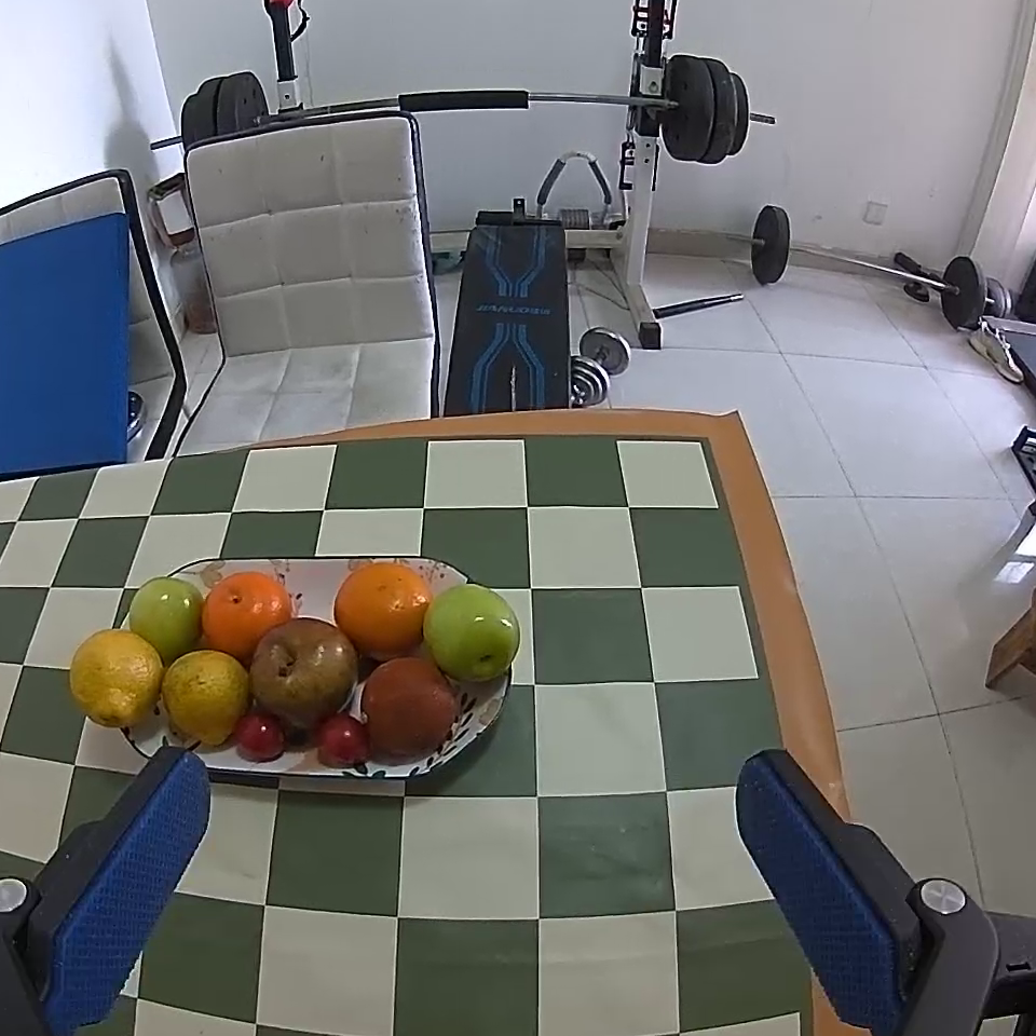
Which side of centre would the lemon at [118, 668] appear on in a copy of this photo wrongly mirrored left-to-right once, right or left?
Right

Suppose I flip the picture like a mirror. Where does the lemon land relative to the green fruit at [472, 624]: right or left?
Right

